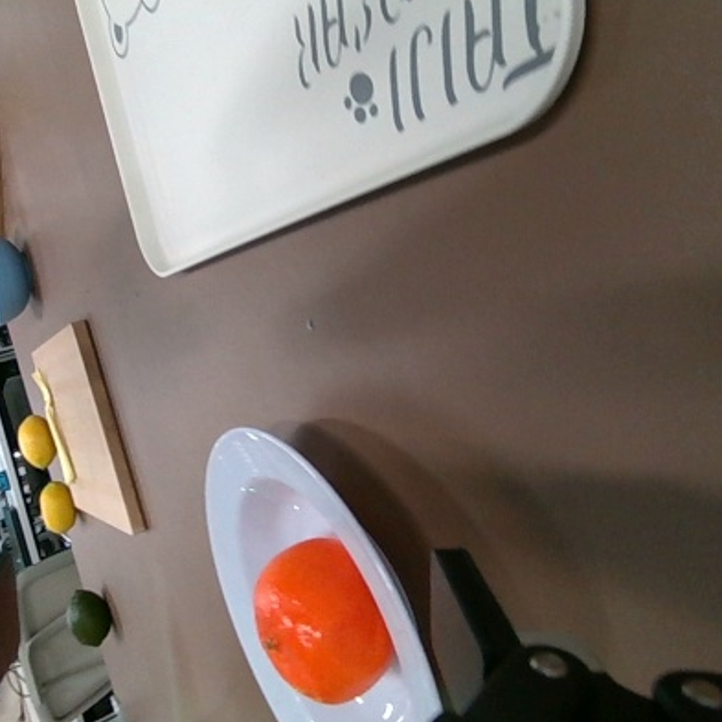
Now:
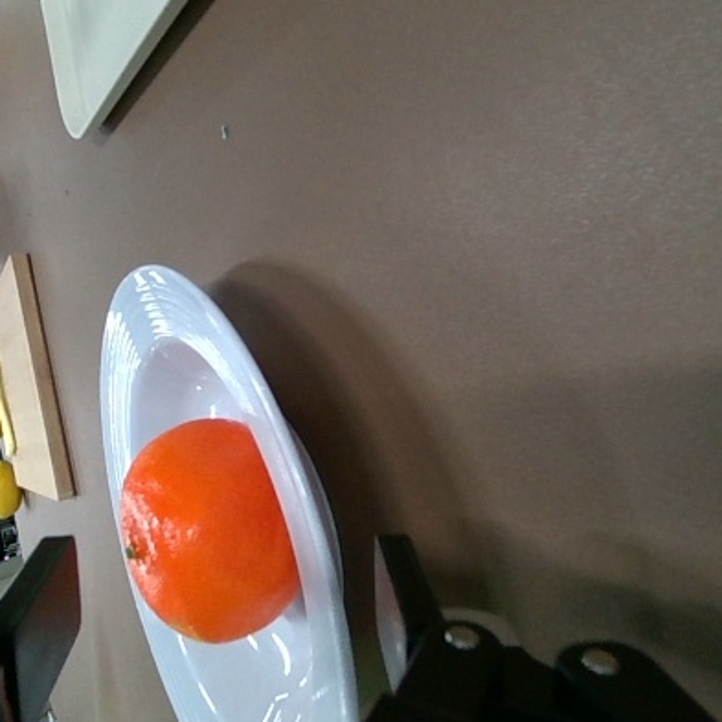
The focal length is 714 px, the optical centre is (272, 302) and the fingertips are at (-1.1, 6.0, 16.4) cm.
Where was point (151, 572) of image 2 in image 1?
[285, 658]
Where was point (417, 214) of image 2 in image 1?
[467, 410]
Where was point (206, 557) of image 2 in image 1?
[328, 649]
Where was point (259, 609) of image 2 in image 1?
[365, 679]
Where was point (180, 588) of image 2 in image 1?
[308, 669]
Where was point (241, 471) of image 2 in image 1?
[348, 586]
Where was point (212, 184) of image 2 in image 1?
[295, 354]
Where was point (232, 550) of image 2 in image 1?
[346, 643]
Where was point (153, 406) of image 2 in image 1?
[254, 518]
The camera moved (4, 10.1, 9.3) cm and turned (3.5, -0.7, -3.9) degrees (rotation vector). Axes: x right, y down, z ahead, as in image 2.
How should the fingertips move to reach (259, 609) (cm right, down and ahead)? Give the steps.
Same point in image 1: (365, 679)
Lens distortion: small
With the camera's turn undone = (365, 679) rotated by (-3.5, 0.7, 3.9) degrees = (349, 743)
Disparity in y = 743 − 609 = 134 px
Pixels from centre = 743 − 302 = 441 px
Depth = (focal length × move down − pixels from centre × move ahead) ÷ disparity = (714 × 10.1 − 441 × 9.3) ÷ 134 = (7211.4 − 4101.3) ÷ 134 = 3110.1 ÷ 134 = 23.2 cm
Right of the camera = (x − centre x) × depth ÷ focal length = (259 − 272) × 23.2 ÷ 714 = -0.4 cm
Down from the camera = (y − centre y) × depth ÷ focal length = (609 − 302) × 23.2 ÷ 714 = 10.0 cm
From the fingertips = (right, down, depth) − fingertips = (-0.4, 10.0, 23.2) − (-1.1, 6.0, 16.4) = (0.7, 4.0, 6.8) cm
Would the fingertips close on that exact spot? no
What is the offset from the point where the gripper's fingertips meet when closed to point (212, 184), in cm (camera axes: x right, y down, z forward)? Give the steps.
Same point in image 1: (295, 354)
Lens distortion: small
With the camera's turn undone = (295, 354) rotated by (-3.5, 0.7, 3.9) degrees = (299, 400)
Disparity in y = 400 − 184 = 216 px
Pixels from centre = 400 − 302 = 98 px
Depth = (focal length × move down − pixels from centre × move ahead) ÷ disparity = (714 × 10.1 − 98 × 9.3) ÷ 216 = (7211.4 − 911.4) ÷ 216 = 6300 ÷ 216 = 29.2 cm
Right of the camera = (x − centre x) × depth ÷ focal length = (212 − 272) × 29.2 ÷ 714 = -2.5 cm
Down from the camera = (y − centre y) × depth ÷ focal length = (184 − 302) × 29.2 ÷ 714 = -4.8 cm
From the fingertips = (right, down, depth) − fingertips = (-2.5, -4.8, 29.2) − (-1.1, 6.0, 16.4) = (-1.4, -10.8, 12.8) cm
Would the fingertips close on that exact spot? no
